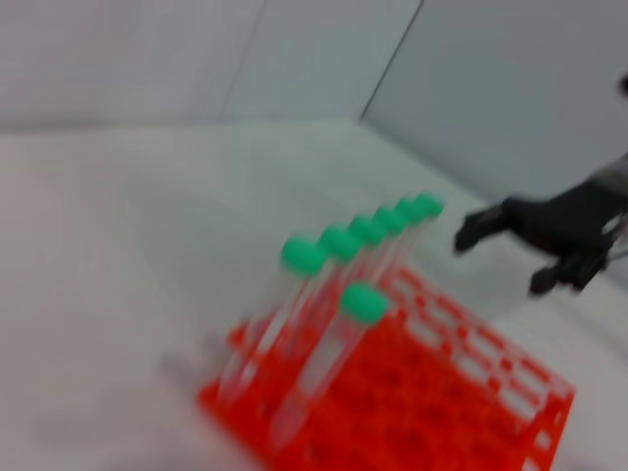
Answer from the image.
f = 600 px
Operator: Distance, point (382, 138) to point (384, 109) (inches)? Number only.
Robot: 2.6
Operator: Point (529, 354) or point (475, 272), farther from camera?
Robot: point (475, 272)
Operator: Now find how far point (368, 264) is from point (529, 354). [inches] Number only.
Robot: 10.4
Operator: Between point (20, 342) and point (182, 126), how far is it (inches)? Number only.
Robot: 14.8
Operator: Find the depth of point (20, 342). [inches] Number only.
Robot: 12.2
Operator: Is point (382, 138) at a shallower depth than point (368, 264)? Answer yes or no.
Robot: no
